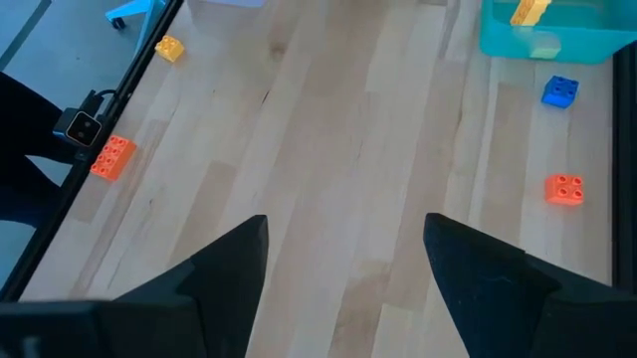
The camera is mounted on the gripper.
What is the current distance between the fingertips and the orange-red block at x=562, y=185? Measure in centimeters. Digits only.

40.5

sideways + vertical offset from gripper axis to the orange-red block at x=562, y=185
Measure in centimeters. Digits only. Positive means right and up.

[28.9, -9.2]

